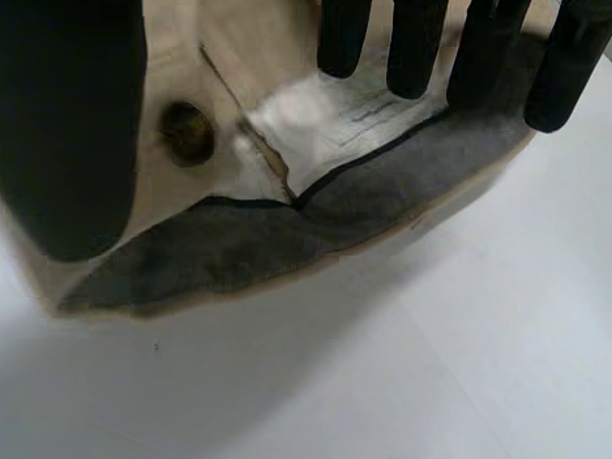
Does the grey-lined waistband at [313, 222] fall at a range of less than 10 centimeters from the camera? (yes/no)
No.

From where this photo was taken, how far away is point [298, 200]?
Roughly 22.4 centimeters.

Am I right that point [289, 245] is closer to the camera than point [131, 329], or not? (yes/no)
No.

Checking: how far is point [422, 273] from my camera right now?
It's about 23.8 centimeters away.

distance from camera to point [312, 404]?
It's roughly 17.7 centimeters from the lens.

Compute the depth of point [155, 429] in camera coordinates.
That's 15.1 centimeters.

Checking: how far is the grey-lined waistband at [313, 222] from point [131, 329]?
My estimate is 8.7 centimeters.

